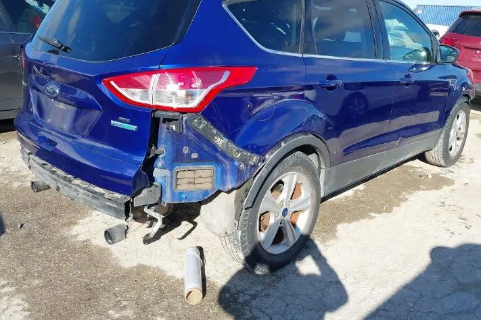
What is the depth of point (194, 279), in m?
2.797
